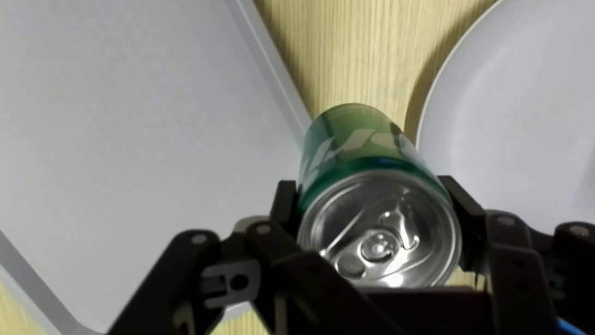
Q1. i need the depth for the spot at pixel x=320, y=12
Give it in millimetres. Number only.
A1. 287

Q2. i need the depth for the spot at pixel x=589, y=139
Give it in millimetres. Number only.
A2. 320

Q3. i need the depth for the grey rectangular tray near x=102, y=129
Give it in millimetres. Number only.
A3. 314

